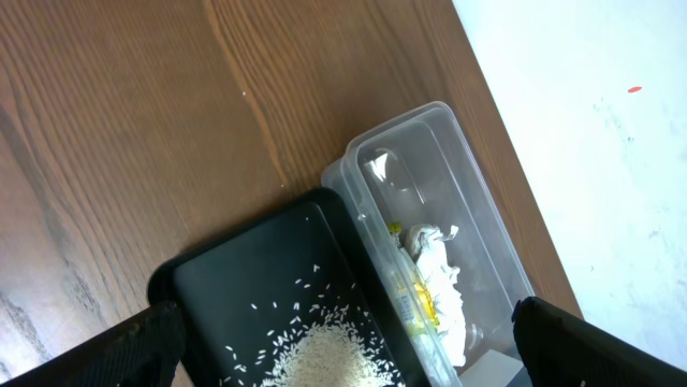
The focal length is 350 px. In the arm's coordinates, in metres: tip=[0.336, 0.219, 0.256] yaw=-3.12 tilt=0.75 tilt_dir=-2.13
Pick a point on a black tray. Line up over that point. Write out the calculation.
Black tray: pixel (242, 272)
Spot straight below the gripper: (217, 267)
Gap right in the image: about 0.024 m
Gap up in the image: about -0.005 m
Image right, in the arm's axes = (cos(yaw), sin(yaw)) = (cos(-3.12), sin(-3.12)) = (-1.000, -0.022)
Image up, in the arm's axes = (-sin(yaw), cos(yaw)) = (0.022, -1.000)
Move = gap right * image right + gap up * image up = 0.024 * (-1.000, -0.022) + (-0.005) * (0.022, -1.000) = (-0.024, 0.004) m
Target = tip + move = (0.336, 0.219) + (-0.024, 0.004) = (0.312, 0.223) m
Distance to move = sqrt((-0.024)^2 + 0.004^2) = 0.024 m
Already lined up (within 0.02 m)? 0.024 >= 0.02, so no
